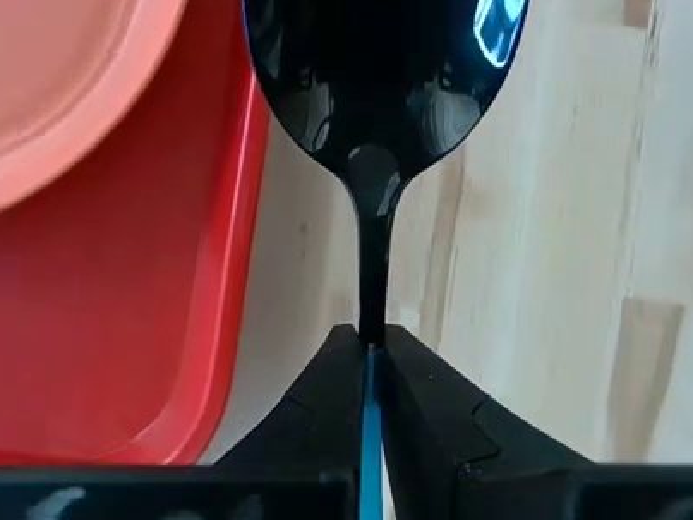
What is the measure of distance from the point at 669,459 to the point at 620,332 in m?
0.07

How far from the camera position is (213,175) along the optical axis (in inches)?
9.30

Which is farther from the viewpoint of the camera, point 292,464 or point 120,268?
point 120,268

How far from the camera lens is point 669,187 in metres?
0.27

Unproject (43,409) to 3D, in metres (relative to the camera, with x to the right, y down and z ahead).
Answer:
(-0.127, 0.062, 0.226)

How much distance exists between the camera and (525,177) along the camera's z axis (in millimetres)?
258

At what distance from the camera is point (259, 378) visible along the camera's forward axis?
0.24 m

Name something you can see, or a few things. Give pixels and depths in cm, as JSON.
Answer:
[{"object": "spoon", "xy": [379, 64], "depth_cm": 8.7}]

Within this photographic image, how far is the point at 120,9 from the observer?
0.737ft

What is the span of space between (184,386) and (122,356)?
0.097ft

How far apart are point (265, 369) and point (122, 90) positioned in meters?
0.13

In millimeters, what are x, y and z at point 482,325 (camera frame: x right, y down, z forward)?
(61, 29, 254)

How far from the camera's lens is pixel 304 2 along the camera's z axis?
8.4cm

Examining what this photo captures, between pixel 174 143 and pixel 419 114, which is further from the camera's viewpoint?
pixel 174 143

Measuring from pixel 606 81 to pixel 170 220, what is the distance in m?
0.21

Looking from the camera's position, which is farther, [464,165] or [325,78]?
[464,165]

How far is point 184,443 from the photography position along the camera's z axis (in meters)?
0.21

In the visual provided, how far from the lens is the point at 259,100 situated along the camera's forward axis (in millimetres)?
222
